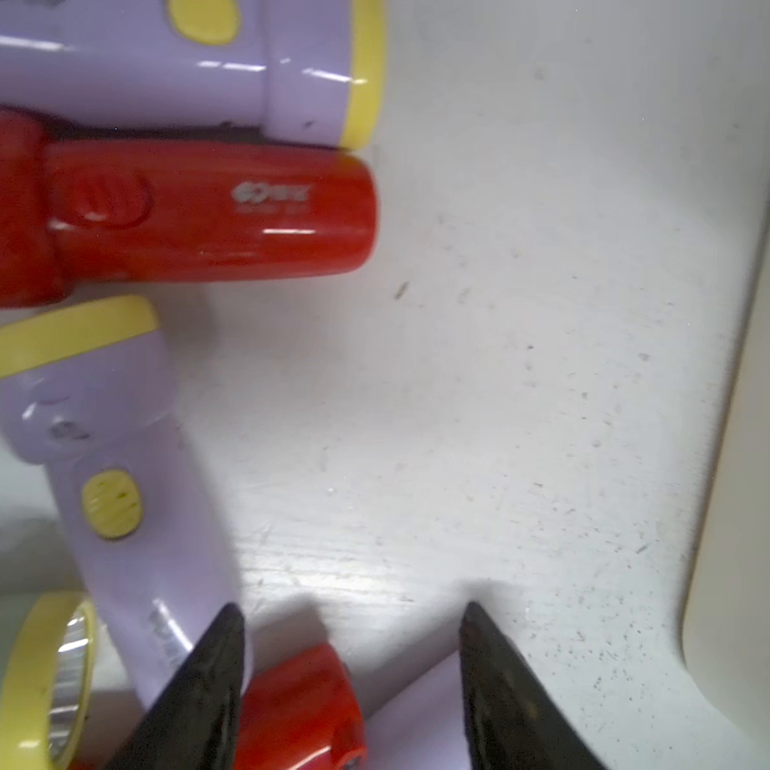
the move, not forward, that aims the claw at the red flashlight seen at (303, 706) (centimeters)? 1.6 cm left and 7.3 cm down.
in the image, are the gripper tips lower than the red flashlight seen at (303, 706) No.
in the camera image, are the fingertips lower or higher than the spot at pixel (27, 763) Higher.
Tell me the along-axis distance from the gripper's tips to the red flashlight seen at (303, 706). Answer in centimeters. 2.2 cm.
